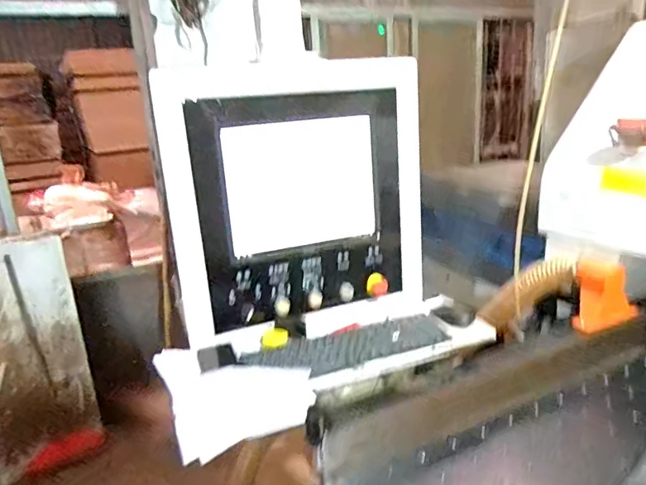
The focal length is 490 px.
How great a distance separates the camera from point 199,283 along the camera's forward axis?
3.438 feet

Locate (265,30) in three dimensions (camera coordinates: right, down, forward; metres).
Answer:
(-0.124, -0.453, 1.049)

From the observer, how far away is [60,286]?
8.247 feet

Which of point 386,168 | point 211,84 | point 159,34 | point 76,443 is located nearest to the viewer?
point 211,84

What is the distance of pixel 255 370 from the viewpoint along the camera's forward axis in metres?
0.912

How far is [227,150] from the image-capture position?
1001 mm

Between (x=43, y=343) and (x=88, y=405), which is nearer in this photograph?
(x=43, y=343)

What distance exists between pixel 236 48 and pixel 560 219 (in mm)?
1572

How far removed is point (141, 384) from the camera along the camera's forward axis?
2528mm

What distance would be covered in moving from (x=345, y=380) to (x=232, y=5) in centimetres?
177.4

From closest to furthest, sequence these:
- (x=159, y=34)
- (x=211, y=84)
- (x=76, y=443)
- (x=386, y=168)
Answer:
(x=211, y=84) < (x=386, y=168) < (x=159, y=34) < (x=76, y=443)

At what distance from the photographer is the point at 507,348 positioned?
116.6 centimetres

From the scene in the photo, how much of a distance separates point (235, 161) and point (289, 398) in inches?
19.02

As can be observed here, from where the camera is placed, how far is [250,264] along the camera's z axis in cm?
108.1

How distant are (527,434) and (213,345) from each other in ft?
2.168

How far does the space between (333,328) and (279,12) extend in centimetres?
69.4

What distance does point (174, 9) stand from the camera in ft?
6.966

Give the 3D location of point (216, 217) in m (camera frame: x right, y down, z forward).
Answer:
(-0.224, -0.053, 1.032)

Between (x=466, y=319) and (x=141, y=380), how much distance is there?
1996 mm

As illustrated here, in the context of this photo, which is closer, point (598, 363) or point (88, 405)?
point (598, 363)

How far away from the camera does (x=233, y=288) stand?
107.6cm

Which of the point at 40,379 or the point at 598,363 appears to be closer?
the point at 598,363

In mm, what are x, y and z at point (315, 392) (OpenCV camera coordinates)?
(-14, 274, 896)
